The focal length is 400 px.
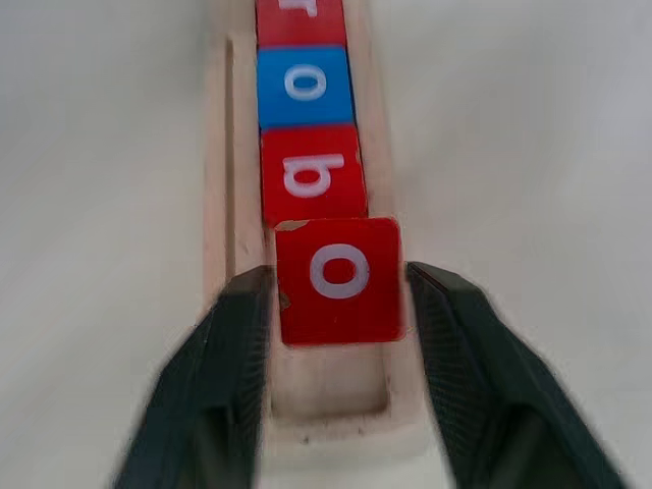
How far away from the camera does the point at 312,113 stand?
5.29 inches

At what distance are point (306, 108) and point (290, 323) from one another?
75 mm

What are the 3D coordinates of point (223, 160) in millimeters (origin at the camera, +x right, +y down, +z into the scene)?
(-33, -29, 138)

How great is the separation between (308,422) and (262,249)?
0.053 metres

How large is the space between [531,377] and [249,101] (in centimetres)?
12.5

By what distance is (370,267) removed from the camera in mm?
99

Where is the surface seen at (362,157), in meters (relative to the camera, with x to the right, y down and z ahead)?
(0.014, -0.029, 0.134)

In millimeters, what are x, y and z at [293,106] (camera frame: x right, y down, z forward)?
(-9, -46, 135)

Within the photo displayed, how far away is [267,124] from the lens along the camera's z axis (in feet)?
0.438

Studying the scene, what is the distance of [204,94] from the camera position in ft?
0.486

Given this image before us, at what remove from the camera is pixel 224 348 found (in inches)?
2.61

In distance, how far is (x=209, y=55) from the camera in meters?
0.153

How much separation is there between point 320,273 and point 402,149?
6.2cm

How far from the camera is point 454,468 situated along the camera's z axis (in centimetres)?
7.1

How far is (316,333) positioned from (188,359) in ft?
0.127

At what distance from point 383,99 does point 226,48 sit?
0.209 feet

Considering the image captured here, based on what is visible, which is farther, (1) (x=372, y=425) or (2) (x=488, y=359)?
(1) (x=372, y=425)

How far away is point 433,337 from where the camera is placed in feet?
0.274

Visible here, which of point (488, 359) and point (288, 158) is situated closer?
point (488, 359)

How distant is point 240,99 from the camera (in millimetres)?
146

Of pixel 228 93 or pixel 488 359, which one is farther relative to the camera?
pixel 228 93
